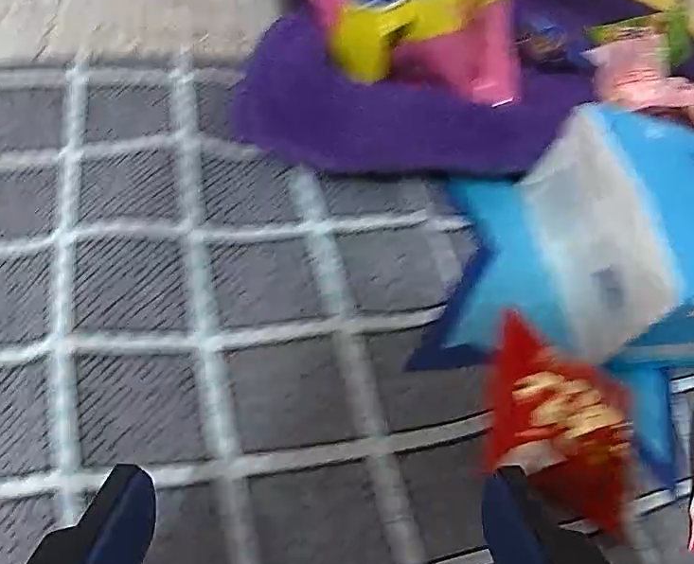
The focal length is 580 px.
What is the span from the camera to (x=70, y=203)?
0.578 ft

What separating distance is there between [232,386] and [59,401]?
4.9cm

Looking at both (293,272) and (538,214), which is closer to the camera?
(293,272)

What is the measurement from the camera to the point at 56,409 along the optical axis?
5.47 inches

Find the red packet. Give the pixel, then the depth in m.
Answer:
[559, 425], 0.153 m

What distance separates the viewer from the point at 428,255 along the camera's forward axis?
20.3 centimetres

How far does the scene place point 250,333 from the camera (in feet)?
0.556

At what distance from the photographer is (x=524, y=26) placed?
30.6 centimetres

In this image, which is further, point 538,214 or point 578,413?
point 538,214

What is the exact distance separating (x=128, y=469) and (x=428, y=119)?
153mm

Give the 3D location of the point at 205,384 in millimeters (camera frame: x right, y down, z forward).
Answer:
(-39, 28, 157)

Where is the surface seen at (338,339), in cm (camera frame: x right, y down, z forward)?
(-0.3, 1.7, 17.5)

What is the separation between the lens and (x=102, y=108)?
0.659 ft

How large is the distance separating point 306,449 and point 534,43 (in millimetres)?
264

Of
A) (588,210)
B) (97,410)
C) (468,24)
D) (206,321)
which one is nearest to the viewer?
(97,410)

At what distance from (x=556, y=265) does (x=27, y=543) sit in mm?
198

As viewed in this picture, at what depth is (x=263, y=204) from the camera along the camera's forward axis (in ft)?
0.653

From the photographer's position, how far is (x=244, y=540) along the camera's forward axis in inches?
5.26
